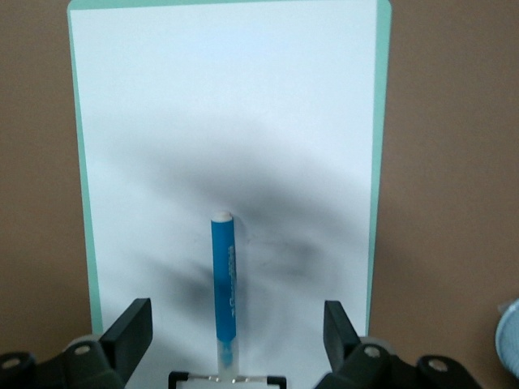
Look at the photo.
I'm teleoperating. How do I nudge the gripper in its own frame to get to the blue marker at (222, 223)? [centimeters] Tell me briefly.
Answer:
1.6 centimetres left, 3.3 centimetres up and 6.4 centimetres forward, gripper frame.
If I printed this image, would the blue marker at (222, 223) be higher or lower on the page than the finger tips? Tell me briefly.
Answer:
The blue marker at (222, 223) is higher in the image.
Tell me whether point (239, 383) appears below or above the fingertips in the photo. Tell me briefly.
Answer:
Point (239, 383) appears below the fingertips in the photo.
